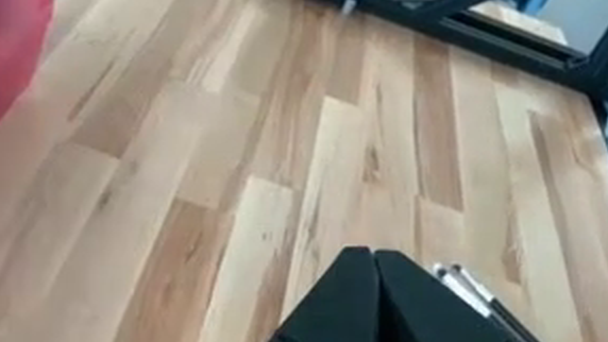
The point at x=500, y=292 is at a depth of 50.9 centimeters.
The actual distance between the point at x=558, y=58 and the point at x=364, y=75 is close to 31.1 centimeters.
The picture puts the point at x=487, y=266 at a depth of 52.7 centimeters.
